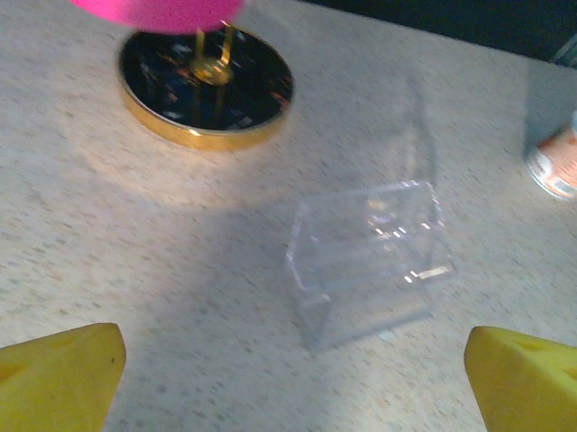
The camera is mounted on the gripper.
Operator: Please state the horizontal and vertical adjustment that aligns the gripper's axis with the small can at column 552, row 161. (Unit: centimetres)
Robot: 28.0 centimetres right / 4.6 centimetres down
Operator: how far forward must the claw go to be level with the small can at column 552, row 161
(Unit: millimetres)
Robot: 301 millimetres
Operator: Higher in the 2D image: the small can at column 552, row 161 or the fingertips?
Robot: the small can at column 552, row 161
